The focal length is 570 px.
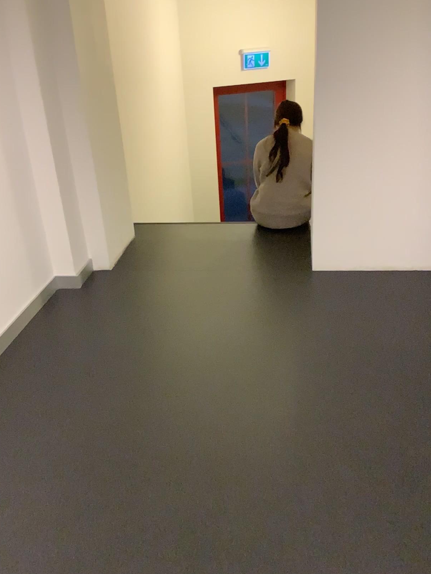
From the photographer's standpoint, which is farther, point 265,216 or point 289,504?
point 265,216

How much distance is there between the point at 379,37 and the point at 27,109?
177cm

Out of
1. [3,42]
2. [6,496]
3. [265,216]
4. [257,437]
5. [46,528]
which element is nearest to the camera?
[46,528]

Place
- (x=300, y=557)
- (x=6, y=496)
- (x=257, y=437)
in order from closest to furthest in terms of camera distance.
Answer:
(x=300, y=557), (x=6, y=496), (x=257, y=437)

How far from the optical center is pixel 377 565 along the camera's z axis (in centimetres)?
156

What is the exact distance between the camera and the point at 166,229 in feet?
13.5

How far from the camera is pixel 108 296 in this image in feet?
10.3

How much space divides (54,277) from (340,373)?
172cm

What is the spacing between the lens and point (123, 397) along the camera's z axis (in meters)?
2.30

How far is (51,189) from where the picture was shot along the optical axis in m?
3.01

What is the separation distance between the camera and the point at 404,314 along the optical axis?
2.78 m

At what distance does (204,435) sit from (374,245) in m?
1.65

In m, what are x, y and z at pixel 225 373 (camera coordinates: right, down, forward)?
(0.04, 0.37, 2.42)

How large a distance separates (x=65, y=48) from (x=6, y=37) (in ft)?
1.26

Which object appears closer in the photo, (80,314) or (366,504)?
(366,504)

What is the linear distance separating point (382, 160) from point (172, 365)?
155 cm

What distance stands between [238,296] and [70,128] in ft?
4.28

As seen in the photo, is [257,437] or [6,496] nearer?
[6,496]

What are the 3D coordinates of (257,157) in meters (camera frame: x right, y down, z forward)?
(0.29, -0.89, 3.88)

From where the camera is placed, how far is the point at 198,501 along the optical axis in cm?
179

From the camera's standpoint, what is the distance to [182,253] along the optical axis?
12.0ft

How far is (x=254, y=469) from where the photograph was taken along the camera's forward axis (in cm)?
190

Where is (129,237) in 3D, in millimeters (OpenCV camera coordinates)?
(-589, -338, 3866)
